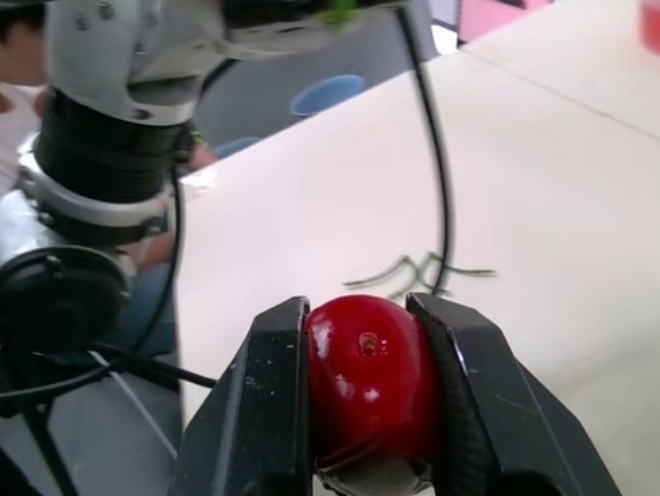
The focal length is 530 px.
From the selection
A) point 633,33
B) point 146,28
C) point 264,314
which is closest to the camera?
point 264,314

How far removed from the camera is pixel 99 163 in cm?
21.2

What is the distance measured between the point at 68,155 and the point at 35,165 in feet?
0.07

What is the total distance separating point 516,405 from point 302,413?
2.6 centimetres

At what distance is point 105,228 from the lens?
0.23 metres

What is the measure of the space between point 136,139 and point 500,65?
0.48 meters

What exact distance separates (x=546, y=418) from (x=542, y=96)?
50.6 cm

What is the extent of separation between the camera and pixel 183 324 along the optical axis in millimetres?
421

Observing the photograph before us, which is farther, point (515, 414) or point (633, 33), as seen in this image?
point (633, 33)

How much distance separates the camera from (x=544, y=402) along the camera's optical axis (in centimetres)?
6.4

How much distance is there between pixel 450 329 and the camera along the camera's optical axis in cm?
7.6

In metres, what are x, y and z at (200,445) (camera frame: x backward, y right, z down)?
(-0.059, -0.015, 0.023)

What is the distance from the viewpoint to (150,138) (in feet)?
0.70

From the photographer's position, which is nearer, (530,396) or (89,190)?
(530,396)

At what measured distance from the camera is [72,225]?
0.732ft

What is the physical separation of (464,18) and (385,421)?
1109 millimetres

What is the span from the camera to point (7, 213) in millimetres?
233

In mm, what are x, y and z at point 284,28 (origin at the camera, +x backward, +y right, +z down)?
(-103, -9, -42)

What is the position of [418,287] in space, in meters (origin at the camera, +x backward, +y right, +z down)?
(-0.359, 0.060, 0.027)

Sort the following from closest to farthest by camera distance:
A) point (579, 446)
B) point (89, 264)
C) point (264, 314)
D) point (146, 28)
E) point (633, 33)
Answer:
point (579, 446) → point (264, 314) → point (146, 28) → point (89, 264) → point (633, 33)

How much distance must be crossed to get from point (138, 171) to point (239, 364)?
0.17m

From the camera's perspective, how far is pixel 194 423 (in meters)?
0.06
